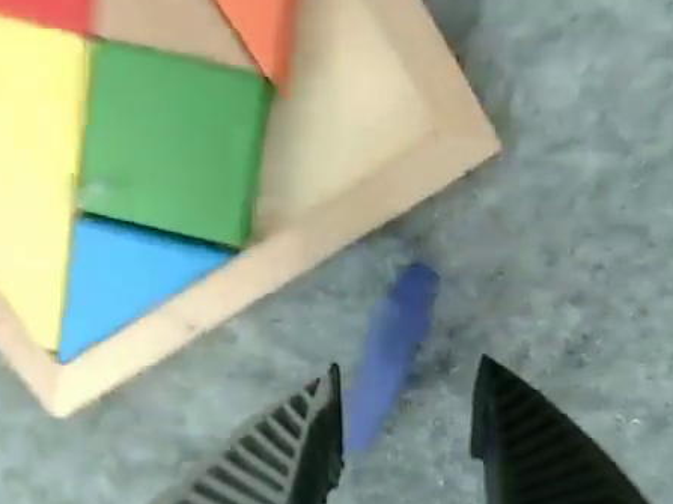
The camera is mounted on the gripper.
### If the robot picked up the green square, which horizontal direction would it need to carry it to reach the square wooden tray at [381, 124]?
Right

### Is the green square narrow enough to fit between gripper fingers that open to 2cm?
Nope

